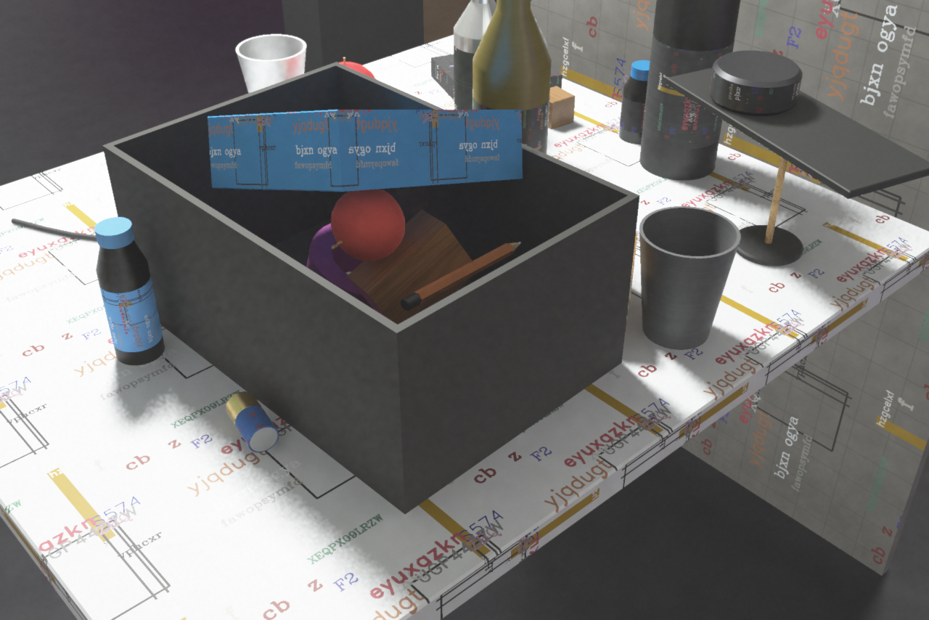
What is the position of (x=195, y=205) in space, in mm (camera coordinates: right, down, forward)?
(-211, -82, 846)

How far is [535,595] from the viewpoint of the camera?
1.51 meters

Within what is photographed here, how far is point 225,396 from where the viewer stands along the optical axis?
0.92 meters

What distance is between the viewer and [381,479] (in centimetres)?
81.2

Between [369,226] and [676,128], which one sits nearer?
[369,226]

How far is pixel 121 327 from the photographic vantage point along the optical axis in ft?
3.05

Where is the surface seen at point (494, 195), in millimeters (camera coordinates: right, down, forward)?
(27, -104, 977)

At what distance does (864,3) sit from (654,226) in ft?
1.53

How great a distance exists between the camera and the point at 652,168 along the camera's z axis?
1238mm

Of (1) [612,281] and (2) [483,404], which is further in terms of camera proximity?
(1) [612,281]

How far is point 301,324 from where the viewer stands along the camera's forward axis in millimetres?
801

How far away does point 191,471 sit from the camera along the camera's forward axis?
84.5 cm

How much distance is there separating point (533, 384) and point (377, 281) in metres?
0.15

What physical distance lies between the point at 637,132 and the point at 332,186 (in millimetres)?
607

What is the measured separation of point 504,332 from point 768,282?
378mm

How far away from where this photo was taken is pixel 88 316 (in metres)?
1.01

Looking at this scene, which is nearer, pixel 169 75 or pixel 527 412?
pixel 527 412
